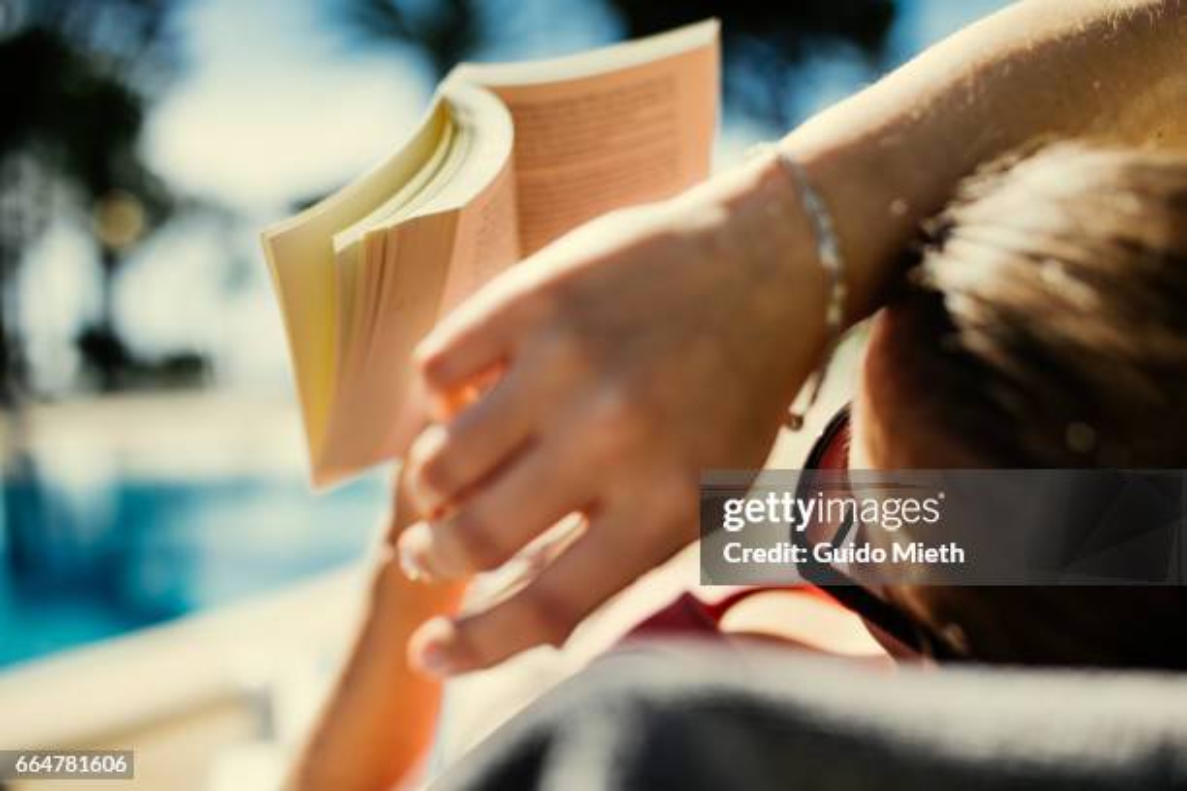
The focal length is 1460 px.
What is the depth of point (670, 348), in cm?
32.3
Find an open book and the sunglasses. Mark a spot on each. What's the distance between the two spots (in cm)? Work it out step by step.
Open book: pixel (474, 216), depth ≈ 43.1 cm
Sunglasses: pixel (844, 532), depth ≈ 40.4 cm
Difference in the image plane ≈ 13.8 cm
Depth difference = 43.1 - 40.4 = 2.7 cm
Straight-line distance = √(difference in the image plane² + depth difference²) = √(13.8² + 2.7²) = 14.1 cm
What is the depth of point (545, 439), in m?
0.32
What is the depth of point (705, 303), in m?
0.33
